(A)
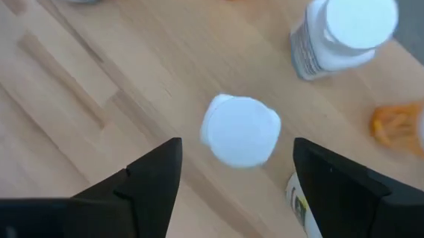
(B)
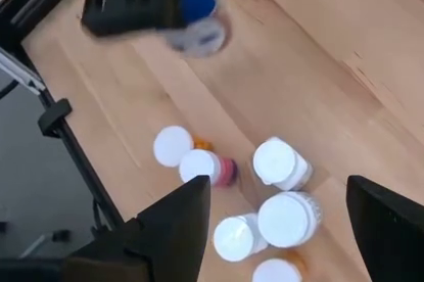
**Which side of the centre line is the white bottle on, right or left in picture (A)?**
right

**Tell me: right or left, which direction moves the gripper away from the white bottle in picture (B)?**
left

